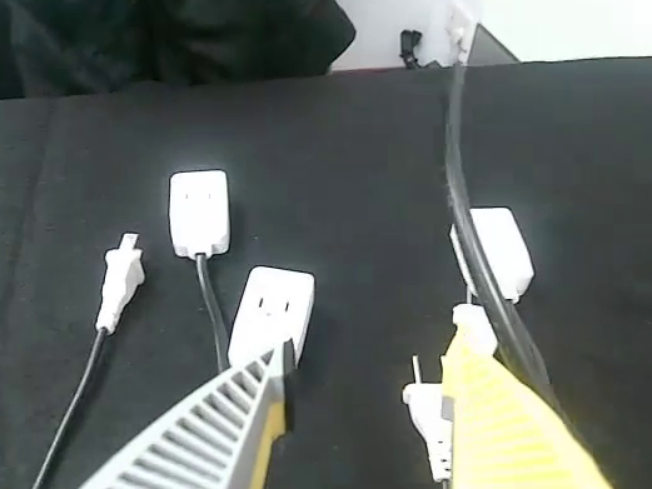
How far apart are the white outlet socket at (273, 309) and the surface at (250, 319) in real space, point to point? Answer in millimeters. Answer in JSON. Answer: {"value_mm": 11}
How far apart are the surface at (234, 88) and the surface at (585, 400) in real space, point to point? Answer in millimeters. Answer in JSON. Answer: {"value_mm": 317}
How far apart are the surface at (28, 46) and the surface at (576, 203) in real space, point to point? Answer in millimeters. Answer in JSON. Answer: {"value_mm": 407}
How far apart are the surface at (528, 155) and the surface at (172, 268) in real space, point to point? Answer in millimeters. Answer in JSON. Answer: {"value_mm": 245}
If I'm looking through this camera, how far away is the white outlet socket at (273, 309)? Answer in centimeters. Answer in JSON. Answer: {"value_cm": 25.4}
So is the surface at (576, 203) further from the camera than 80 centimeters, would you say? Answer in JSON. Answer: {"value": false}
